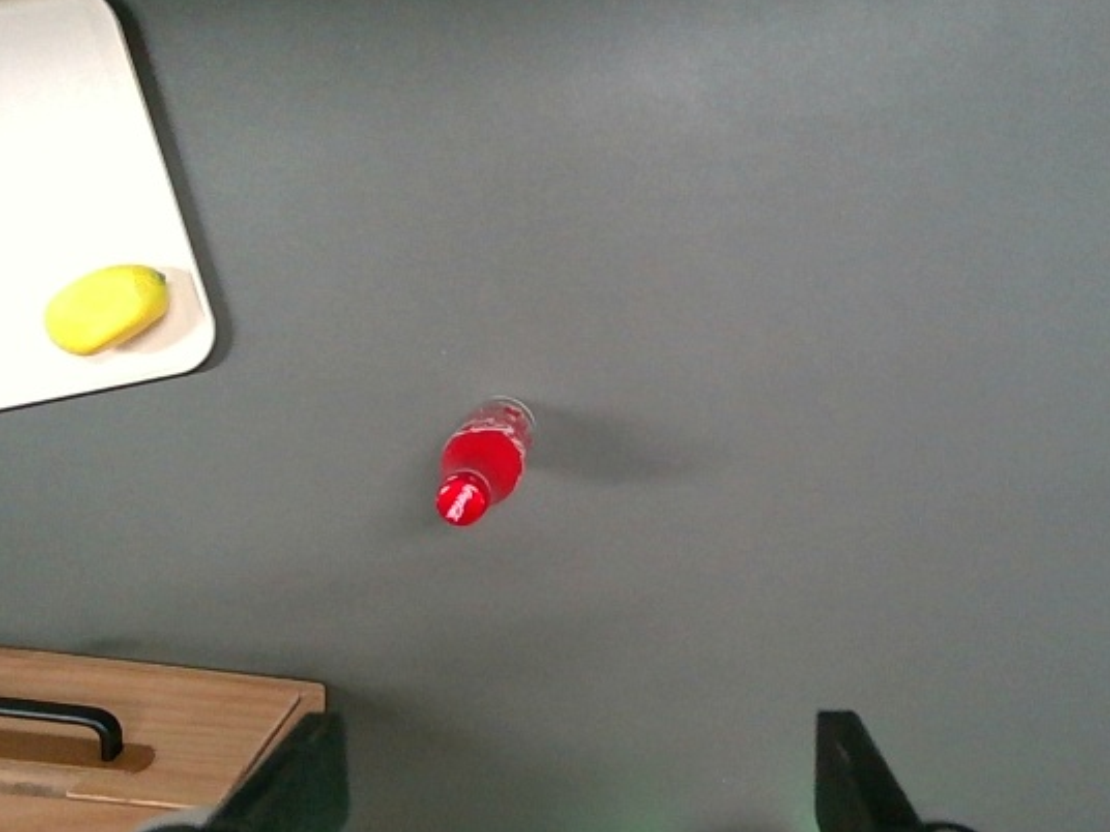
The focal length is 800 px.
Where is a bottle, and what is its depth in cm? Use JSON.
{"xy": [481, 466], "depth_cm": 47.5}
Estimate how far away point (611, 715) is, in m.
0.67
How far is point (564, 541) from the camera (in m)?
0.63
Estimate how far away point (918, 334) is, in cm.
60.9
